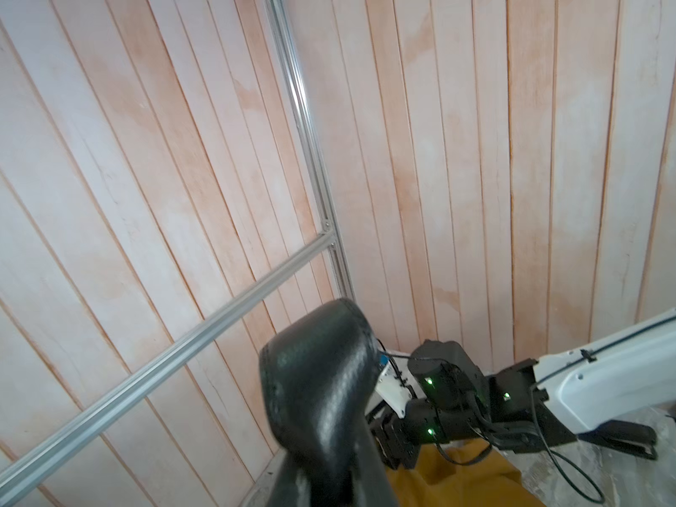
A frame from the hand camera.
Can you tell me whether point (4, 301) or point (606, 20) is closer to the camera?
Answer: Point (4, 301)
Is point (654, 156) nearer the camera than point (571, 299) is?
Answer: Yes
Calculate the distance from point (542, 422) to point (654, 156).
Answer: 18.0 inches
Checking: how far is point (542, 422) from my camera right now?
Answer: 12.5 inches
Estimate depth: point (641, 380).
Answer: 10.7 inches
